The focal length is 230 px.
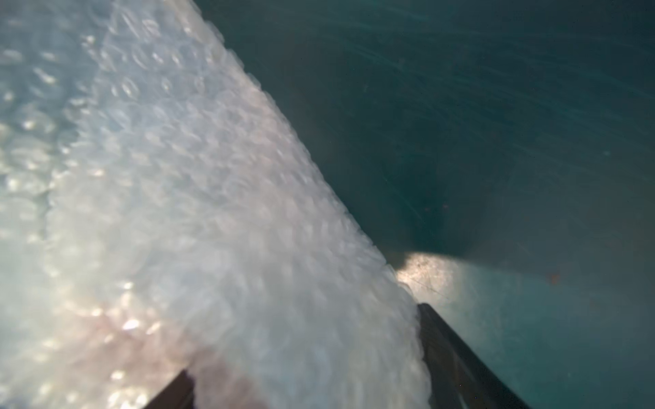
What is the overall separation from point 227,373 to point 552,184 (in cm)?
13.5

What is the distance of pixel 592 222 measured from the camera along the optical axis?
3.66 inches

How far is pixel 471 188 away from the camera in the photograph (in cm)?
10.1

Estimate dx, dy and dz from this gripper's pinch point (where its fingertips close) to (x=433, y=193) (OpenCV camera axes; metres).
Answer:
(0.049, -0.054, 0.011)

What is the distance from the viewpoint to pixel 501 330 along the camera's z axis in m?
0.115

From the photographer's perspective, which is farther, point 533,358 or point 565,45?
point 533,358

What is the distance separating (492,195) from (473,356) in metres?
0.062

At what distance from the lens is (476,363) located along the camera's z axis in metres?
0.066

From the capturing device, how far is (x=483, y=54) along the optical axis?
8.8 centimetres

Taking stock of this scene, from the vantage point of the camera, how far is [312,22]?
10.1 centimetres

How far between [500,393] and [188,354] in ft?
0.290

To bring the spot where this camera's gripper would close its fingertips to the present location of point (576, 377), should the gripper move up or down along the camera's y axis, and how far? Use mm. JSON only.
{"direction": "down", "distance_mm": 30}

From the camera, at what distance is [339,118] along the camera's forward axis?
108mm

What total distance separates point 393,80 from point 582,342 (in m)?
0.142

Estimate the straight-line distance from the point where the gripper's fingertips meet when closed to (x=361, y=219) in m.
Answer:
0.051

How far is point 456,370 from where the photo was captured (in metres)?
0.068

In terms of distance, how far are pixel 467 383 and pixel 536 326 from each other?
7.7 centimetres

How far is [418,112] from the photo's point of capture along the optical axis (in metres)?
0.099

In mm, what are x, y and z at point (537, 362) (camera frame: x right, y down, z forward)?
(106, 76, 114)

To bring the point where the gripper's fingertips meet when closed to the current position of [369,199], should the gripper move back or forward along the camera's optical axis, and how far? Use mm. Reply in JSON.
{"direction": "forward", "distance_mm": 20}

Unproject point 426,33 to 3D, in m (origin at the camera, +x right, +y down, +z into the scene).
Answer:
(0.040, -0.062, 0.091)

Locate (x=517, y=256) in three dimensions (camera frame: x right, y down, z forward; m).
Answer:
(0.087, 0.024, 0.104)

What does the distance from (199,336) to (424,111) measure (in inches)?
4.52
